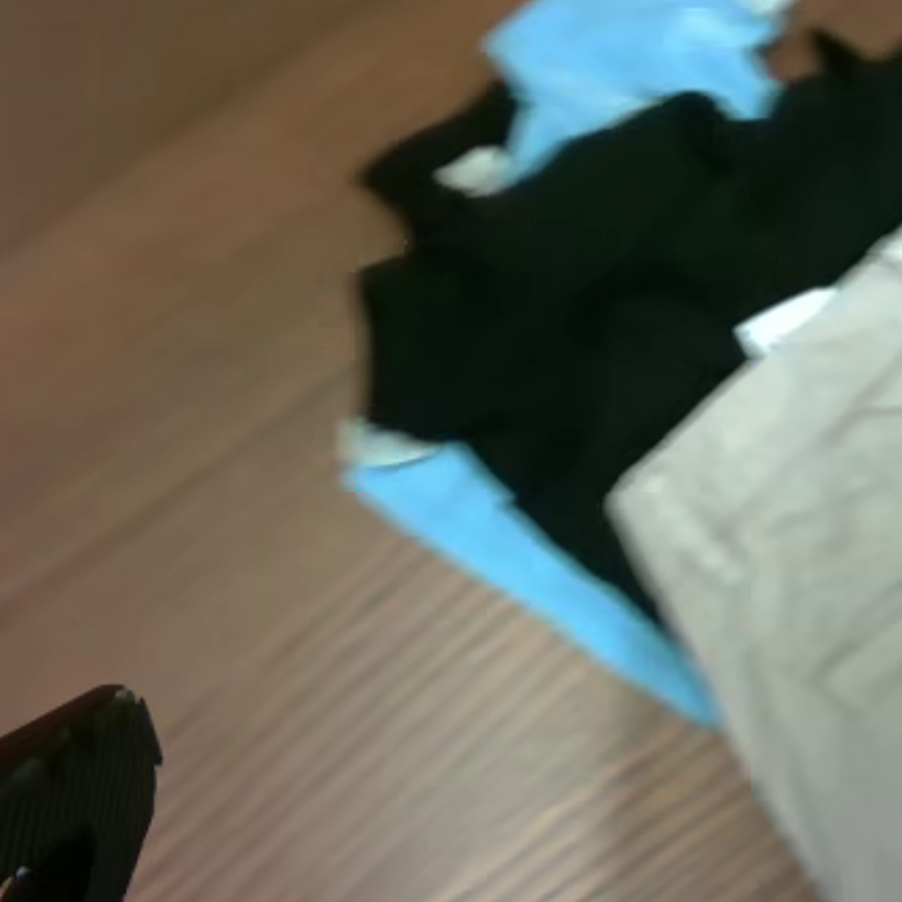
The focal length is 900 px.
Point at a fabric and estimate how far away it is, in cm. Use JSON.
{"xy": [639, 34], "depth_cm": 44.5}
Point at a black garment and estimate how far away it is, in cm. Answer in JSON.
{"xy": [570, 290], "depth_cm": 34.6}
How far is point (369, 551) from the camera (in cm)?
38.2
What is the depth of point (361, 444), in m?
0.383
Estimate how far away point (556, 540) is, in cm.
36.0
